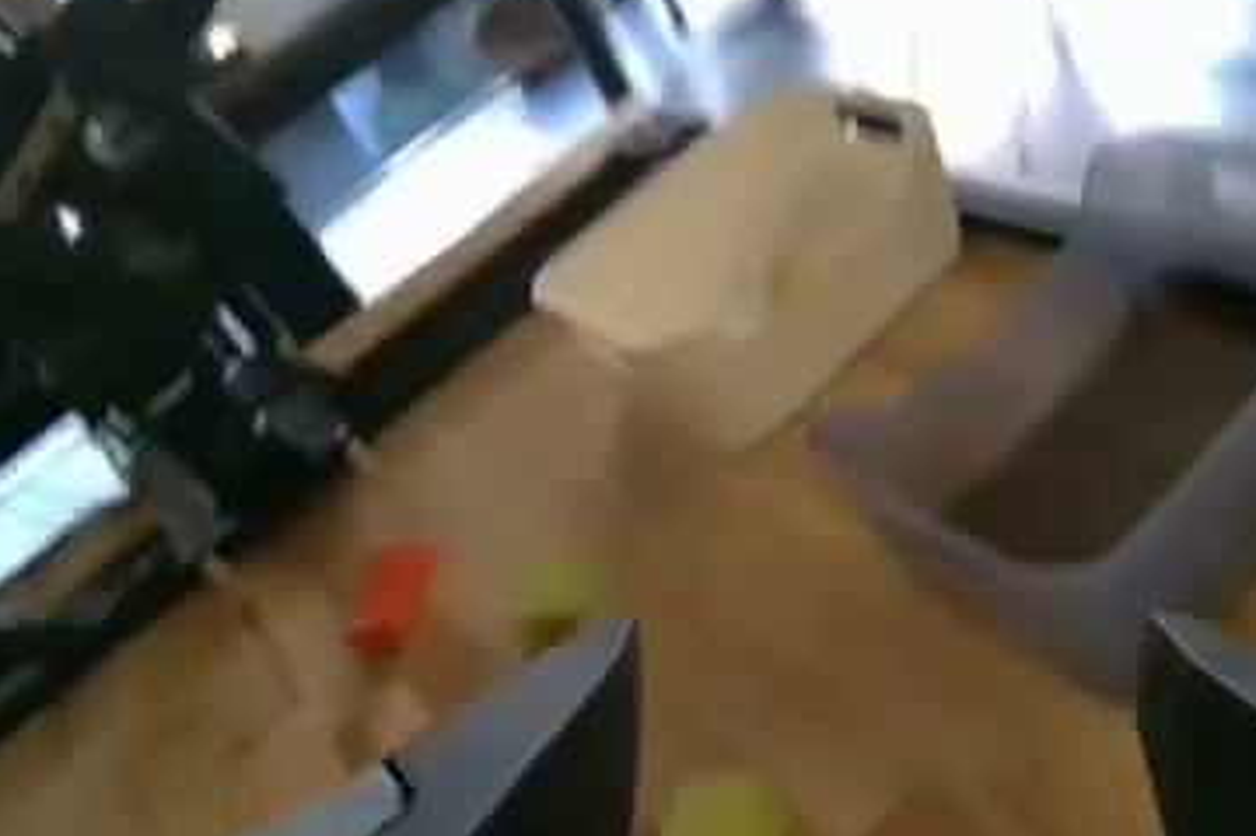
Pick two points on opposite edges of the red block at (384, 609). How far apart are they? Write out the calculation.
Physical span ≈ 6.2 cm
Endpoints: (371, 655), (404, 545)
Apparent span = √((404 − 371)² + (655 − 545)²) = 115 px
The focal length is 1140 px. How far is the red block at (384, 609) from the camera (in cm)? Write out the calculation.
Depth = focal length × physical span / apparent span = 1140 × 6.2 / 115 = 61.5 cm
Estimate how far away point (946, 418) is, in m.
0.46
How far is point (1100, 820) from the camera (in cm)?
35.6
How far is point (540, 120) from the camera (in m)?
3.40
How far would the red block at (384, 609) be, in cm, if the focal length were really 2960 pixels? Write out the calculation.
Depth = focal length × physical span / apparent span = 2960 × 6.2 / 115 = 159.6 cm
